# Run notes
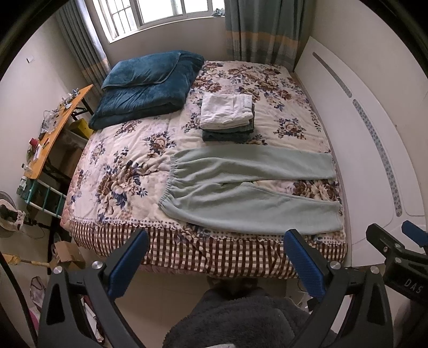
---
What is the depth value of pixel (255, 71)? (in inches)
~47.9 in.
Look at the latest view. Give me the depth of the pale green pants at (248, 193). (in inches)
~29.6 in.
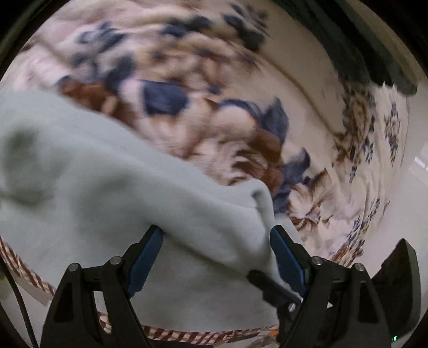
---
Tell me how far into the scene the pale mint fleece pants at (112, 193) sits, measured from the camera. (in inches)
~3.8 in.
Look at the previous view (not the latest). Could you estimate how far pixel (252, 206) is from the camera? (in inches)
~28.7 in.
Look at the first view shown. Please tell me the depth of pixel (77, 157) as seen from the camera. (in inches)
~44.1 in.
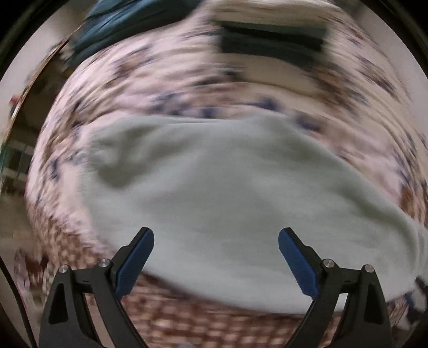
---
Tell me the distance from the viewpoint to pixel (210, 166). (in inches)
~8.5 in.
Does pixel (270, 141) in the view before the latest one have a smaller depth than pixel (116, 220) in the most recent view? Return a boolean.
True
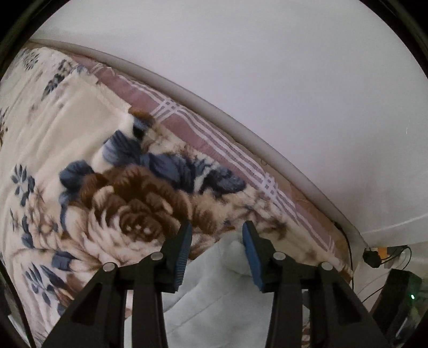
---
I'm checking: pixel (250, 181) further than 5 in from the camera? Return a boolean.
True
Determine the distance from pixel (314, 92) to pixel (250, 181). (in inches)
~5.1 in.
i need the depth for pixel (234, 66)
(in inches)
~5.6 in.
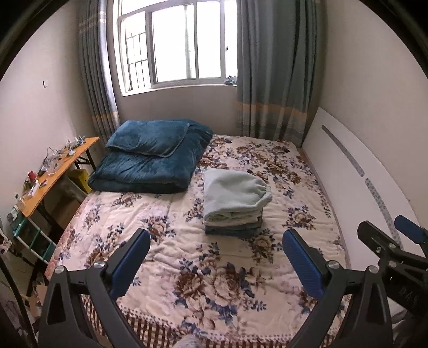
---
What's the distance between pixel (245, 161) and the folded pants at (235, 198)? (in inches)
~22.1 in.
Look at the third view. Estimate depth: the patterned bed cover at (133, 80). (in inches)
~12.5 in.
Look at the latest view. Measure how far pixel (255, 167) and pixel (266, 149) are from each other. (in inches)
~12.7 in.
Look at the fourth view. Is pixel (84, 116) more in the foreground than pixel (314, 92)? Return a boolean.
False
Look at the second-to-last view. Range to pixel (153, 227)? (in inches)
~5.6 in.
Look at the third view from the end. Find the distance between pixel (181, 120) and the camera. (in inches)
~9.1 in.
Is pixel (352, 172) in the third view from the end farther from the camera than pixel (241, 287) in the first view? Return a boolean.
False
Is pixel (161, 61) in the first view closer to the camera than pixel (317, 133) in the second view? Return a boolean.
False
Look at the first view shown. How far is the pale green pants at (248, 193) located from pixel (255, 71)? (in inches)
~46.8 in.
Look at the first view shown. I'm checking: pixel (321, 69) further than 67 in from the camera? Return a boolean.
False
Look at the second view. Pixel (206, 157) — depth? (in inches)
~5.9 in.
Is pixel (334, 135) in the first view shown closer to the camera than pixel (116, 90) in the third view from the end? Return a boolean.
False
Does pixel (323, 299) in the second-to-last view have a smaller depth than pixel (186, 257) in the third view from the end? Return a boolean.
True
